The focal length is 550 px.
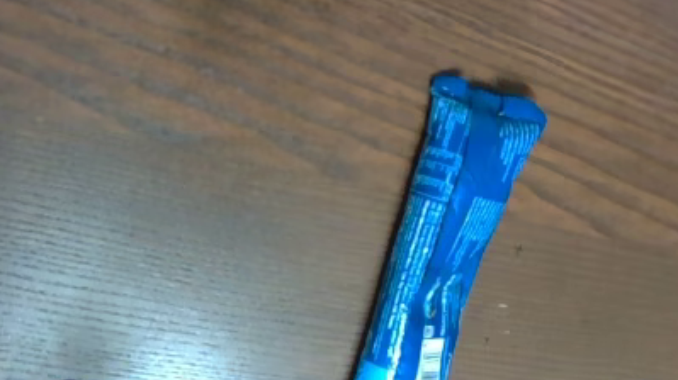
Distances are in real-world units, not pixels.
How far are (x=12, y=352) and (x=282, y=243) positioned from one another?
0.450ft

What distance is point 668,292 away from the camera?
353 mm

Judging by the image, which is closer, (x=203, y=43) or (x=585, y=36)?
(x=203, y=43)

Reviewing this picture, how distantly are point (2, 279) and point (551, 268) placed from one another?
0.291m

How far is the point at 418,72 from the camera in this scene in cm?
28.5

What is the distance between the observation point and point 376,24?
0.902 feet

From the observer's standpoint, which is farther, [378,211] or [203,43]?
[378,211]

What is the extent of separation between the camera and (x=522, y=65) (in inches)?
11.76

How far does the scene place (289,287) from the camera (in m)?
0.287

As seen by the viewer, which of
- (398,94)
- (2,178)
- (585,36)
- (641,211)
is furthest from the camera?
(641,211)

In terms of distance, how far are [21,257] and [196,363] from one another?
9.7 centimetres

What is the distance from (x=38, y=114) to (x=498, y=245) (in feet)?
0.795

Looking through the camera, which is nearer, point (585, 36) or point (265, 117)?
point (265, 117)

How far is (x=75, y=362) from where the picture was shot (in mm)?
266

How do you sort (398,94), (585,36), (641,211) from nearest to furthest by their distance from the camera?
(398,94), (585,36), (641,211)

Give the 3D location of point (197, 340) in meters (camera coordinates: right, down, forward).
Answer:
(-0.072, 0.077, 0.280)

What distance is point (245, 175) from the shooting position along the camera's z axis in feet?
0.891

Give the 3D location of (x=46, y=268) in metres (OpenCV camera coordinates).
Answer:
(-0.135, 0.037, 0.256)

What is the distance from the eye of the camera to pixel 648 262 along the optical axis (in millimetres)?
344

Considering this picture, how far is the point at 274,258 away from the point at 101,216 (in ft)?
0.277

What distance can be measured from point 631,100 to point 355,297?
0.646ft

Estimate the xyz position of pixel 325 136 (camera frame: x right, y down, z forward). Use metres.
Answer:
(-0.007, -0.026, 0.278)

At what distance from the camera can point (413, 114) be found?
0.288m
